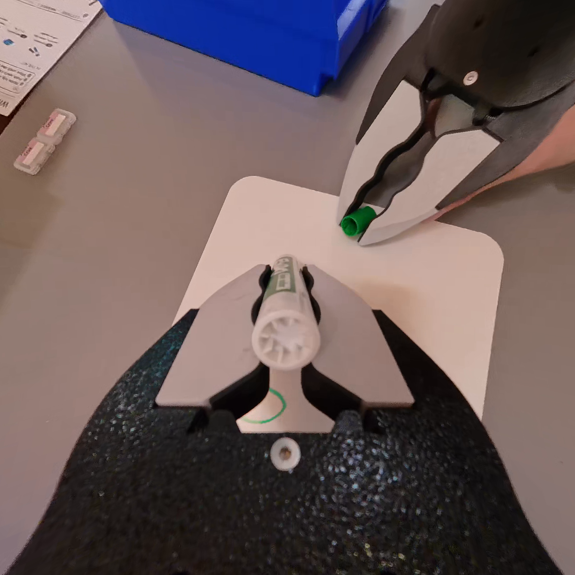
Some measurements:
Query: What is the distance between the camera and the white whiteboard at (x=389, y=280) in millimetres? Format: JSON
Result: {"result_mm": 191}
Query: Work out how far the printed sheet at (x=32, y=39) is from the camera's viewpoint. (Unit: millimetres) Format: JSON
Result: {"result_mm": 274}
Query: Compute the depth of the blue bin at (x=248, y=33) in camera coordinates. (Unit: millimetres) Format: JSON
Result: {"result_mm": 211}
Query: how far is it the printed sheet at (x=32, y=39) to the spot at (x=469, y=316)
(Unit: millimetres) Format: JSON
Result: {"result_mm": 529}
Query: please estimate depth for the spot at (x=493, y=197)
(Unit: millimetres) Format: JSON
Result: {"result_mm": 204}
Query: Depth of the green marker cap at (x=356, y=221) from the viewer in millimetres? Format: JSON
Result: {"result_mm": 176}
Query: Depth reading at the spot at (x=36, y=564) in millimetres? Format: JSON
Result: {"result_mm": 39}
Query: Which is at a greater distance from the camera, the spot at (x=497, y=159) or the spot at (x=112, y=237)? Format: JSON
Result: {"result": "spot at (x=112, y=237)"}
